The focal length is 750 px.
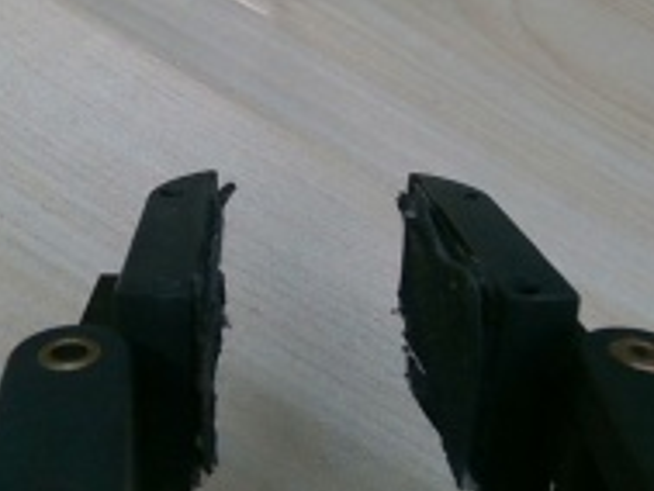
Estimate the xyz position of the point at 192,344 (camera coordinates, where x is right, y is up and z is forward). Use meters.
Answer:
(-0.014, -0.010, 0.075)

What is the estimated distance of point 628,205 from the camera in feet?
0.572

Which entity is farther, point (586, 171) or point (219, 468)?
point (586, 171)

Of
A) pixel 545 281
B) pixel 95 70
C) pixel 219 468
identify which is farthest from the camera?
pixel 95 70

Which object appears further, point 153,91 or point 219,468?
point 153,91

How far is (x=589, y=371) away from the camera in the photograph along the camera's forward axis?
2.84 inches

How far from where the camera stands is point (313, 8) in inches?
6.91

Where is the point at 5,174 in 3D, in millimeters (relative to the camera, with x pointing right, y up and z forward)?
(-64, 14, 143)

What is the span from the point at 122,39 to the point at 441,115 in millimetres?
73

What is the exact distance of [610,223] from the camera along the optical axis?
0.172 m

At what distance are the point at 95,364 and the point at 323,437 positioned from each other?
0.079 m

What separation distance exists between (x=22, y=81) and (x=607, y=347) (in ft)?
0.413

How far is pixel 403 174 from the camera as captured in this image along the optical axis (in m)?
0.164

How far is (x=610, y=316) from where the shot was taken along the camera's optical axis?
163 millimetres

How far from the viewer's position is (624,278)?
0.167 metres

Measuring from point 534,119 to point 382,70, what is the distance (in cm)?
3.7

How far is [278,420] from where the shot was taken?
13.8 cm

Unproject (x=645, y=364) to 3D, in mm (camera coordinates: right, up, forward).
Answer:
(29, -11, 73)

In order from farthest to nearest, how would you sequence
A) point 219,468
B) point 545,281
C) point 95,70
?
point 95,70
point 219,468
point 545,281

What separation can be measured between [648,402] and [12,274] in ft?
0.361

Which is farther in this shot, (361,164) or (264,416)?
(361,164)

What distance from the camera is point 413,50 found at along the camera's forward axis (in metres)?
0.177

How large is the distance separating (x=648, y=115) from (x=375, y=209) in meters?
0.075
